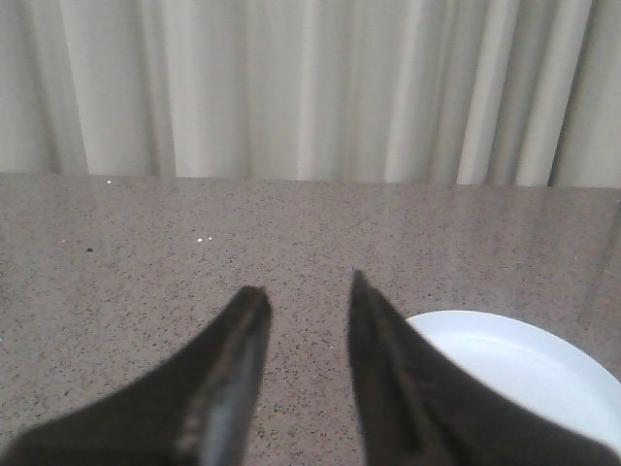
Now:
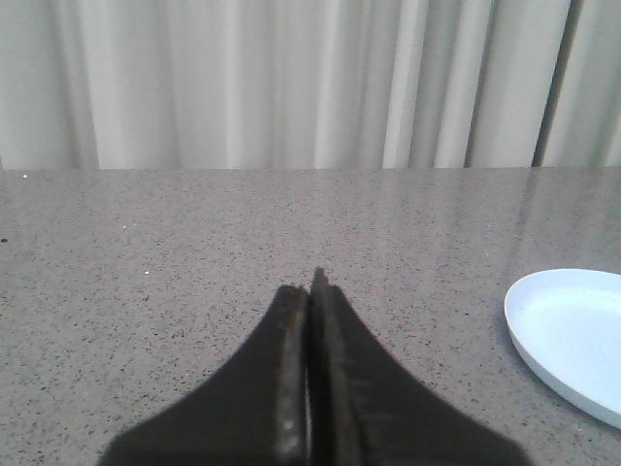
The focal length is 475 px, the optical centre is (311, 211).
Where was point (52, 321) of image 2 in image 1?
[133, 339]
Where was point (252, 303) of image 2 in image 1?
[322, 333]
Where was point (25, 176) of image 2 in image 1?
[109, 182]
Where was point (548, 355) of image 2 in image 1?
out of view
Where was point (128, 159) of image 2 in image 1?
[203, 168]
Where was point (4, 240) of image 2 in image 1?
[90, 249]
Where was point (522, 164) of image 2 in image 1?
[614, 185]
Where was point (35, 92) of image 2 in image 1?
[120, 102]
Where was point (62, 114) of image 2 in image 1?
[144, 123]
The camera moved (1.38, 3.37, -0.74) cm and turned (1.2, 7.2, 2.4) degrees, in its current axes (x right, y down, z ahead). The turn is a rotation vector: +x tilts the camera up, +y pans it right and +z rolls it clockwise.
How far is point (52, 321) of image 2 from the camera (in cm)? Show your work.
Same point in image 1: (133, 339)
Lens distortion: small
Without the rotation = (133, 339) rotated by (-1.2, -7.2, -2.4) degrees = (66, 367)
Parallax in y = 367 - 321 = 46 px
Pixels from centre = 367 - 211 = 156 px
Depth = (focal length * move down - pixels from centre * move ahead) / parallax = (475 * 3.37 - 156 * (-0.74)) / 46 = (1600.75 - (-115.44)) / 46 = 1716.19 / 46 = 37.3 cm
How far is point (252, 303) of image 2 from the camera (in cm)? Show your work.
Same point in image 1: (322, 333)
Lens distortion: small
Without the rotation = (322, 333) rotated by (-1.2, -7.2, -2.4) degrees = (267, 345)
Parallax in y = 345 - 303 = 42 px
Pixels from centre = 345 - 211 = 134 px
Depth = (focal length * move down - pixels from centre * move ahead) / parallax = (475 * 3.37 - 134 * (-0.74)) / 42 = (1600.75 - (-99.16)) / 42 = 1699.91 / 42 = 40.5 cm
